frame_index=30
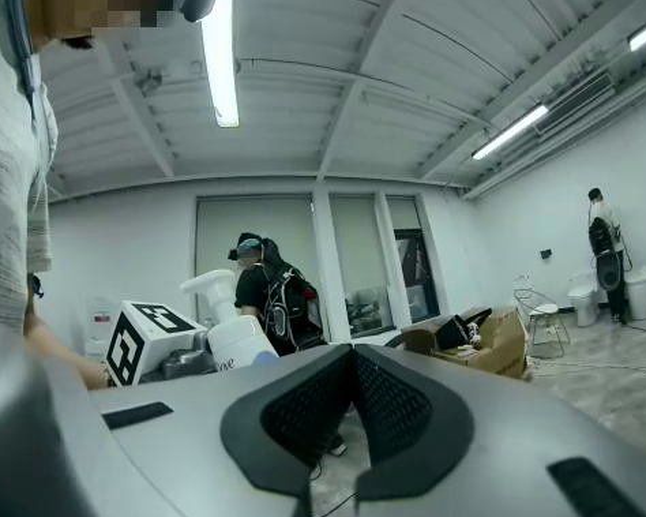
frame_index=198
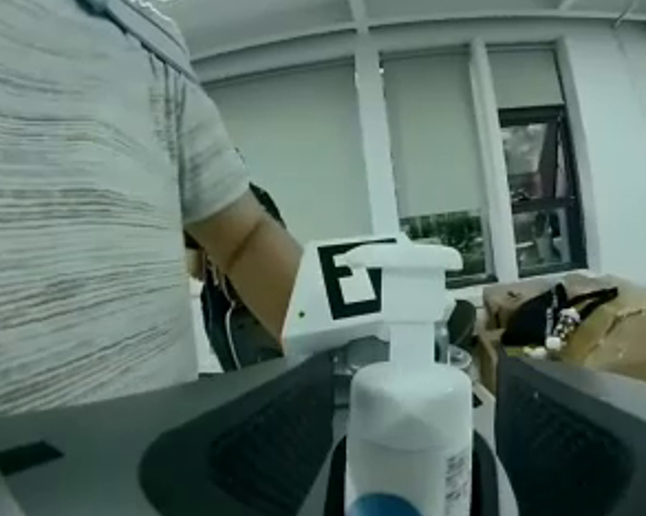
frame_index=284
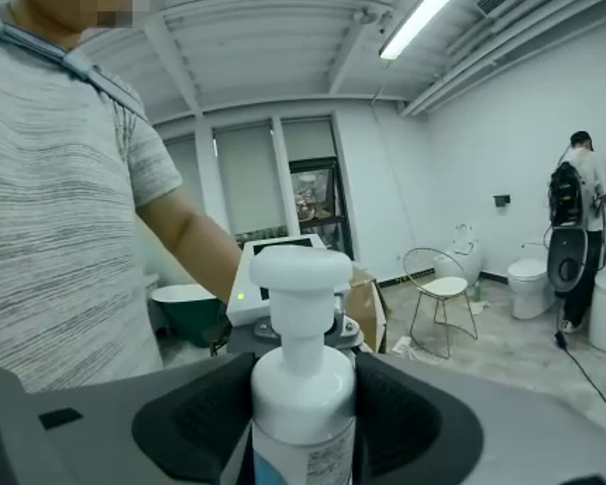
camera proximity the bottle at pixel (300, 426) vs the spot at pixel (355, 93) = bottle at pixel (300, 426)
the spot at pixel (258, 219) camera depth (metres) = 2.81
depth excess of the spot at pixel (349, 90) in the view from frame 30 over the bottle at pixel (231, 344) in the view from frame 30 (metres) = 1.28
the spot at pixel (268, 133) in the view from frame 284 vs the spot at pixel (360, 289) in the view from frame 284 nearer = spot at pixel (360, 289) in the view from frame 284
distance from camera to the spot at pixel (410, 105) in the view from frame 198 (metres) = 2.54
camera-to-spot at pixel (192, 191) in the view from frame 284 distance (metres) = 2.61
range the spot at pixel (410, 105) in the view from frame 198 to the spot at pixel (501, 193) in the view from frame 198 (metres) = 1.09
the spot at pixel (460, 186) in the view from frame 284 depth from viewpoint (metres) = 2.54
